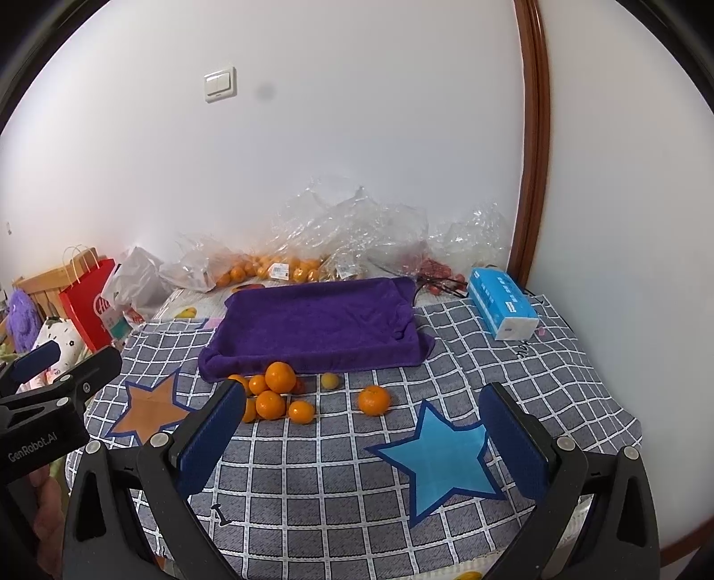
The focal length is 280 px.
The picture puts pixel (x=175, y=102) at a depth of 0.45 m.
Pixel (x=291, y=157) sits 0.57 m from the camera.
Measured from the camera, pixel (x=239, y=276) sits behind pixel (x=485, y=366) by 0.25 m.
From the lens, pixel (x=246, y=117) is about 0.51 m away.
